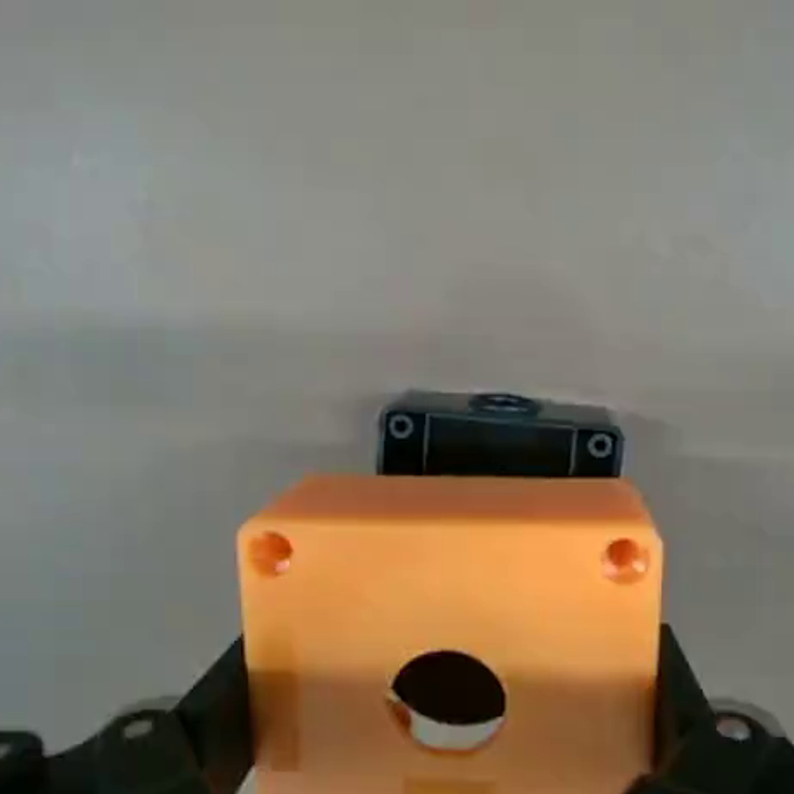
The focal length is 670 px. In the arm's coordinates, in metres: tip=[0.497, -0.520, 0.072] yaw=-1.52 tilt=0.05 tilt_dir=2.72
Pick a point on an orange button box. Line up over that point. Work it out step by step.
Orange button box: pixel (448, 648)
Spot straight below the gripper: (463, 639)
Offset right in the image: about 0.001 m
Offset up in the image: about 0.017 m
Image right, in the arm's axes = (cos(yaw), sin(yaw)) = (cos(-1.52), sin(-1.52)) = (0.051, -0.999)
Image up, in the arm's axes = (-sin(yaw), cos(yaw)) = (0.999, 0.051)
Move = offset right * image right + offset up * image up = 0.001 * (0.051, -0.999) + 0.017 * (0.999, 0.051) = (0.017, 0.000) m
Goal = tip + move = (0.497, -0.520) + (0.017, 0.000) = (0.514, -0.520) m
Length of the move = sqrt(0.017^2 + 0.000^2) = 0.017 m
Lined up before the move (within 0.02 m)? 0.017 < 0.02, so yes
